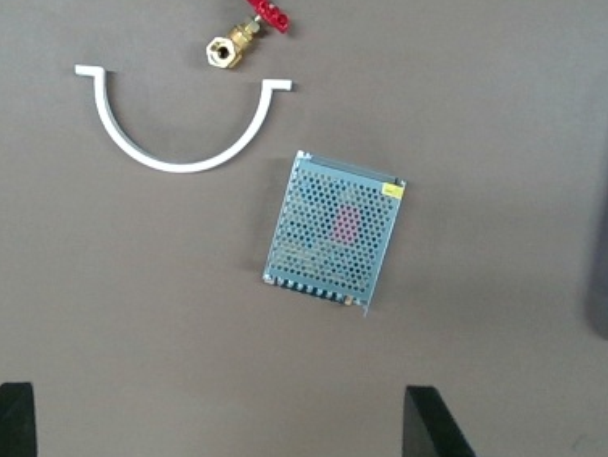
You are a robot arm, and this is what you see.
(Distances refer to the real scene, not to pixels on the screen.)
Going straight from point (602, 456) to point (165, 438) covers 44 cm.
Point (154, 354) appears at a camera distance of 62 cm.
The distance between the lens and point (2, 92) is 57 cm.
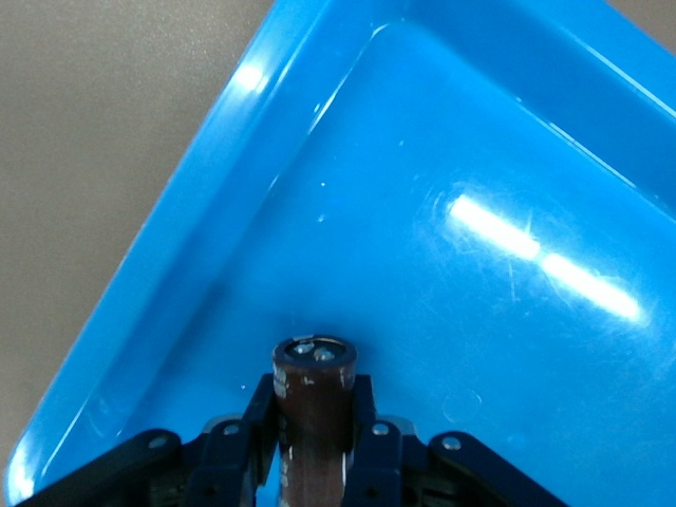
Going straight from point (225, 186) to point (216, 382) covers 8 cm.
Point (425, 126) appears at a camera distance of 14 cm.
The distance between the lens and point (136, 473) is 10 cm.
